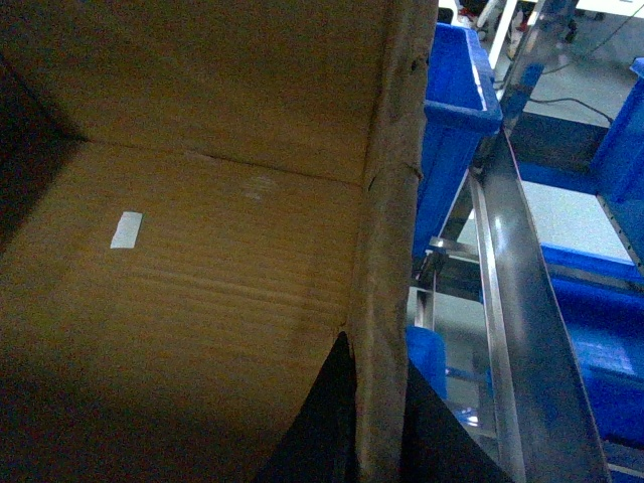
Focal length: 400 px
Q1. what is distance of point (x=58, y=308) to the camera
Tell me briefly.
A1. Maybe 25.8 centimetres.

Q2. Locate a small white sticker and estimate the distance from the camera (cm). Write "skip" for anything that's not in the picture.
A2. (x=125, y=230), 28.8 centimetres

